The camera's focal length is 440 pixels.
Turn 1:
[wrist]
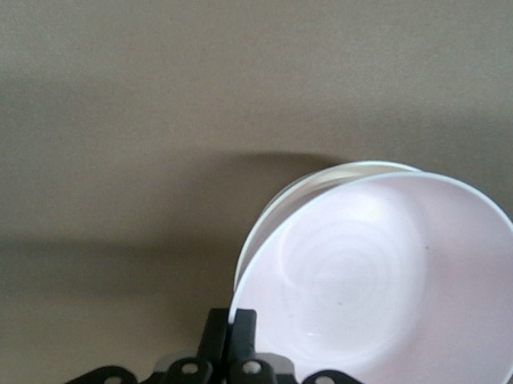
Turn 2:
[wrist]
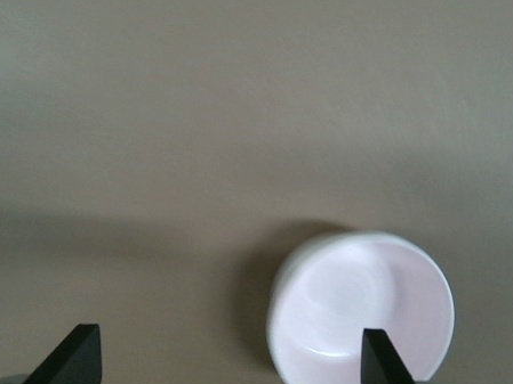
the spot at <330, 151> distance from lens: 296 mm
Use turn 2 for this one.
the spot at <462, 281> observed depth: 325 mm
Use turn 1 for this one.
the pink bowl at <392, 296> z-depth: 198 mm
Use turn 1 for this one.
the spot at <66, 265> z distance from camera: 222 mm
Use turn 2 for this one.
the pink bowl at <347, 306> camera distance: 287 mm
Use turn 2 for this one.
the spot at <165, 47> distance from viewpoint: 270 mm
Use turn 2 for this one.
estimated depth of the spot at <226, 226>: 294 mm
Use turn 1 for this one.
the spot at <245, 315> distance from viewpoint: 154 mm
